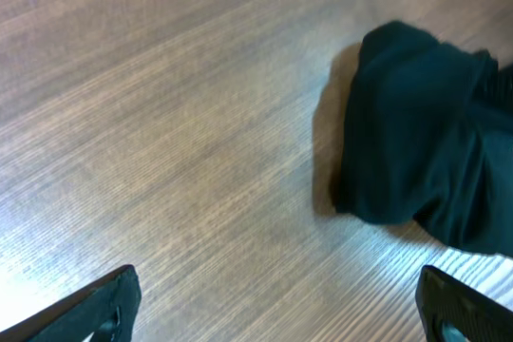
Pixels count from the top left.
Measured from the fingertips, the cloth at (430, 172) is 20.9 centimeters away.
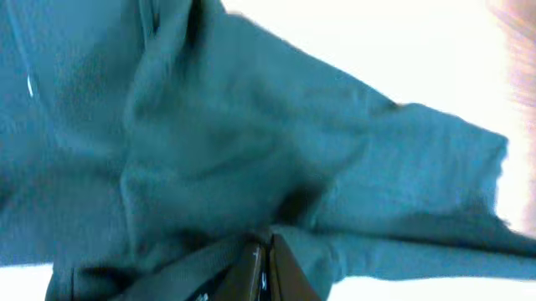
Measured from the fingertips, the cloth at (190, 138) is 12.2 centimeters away.
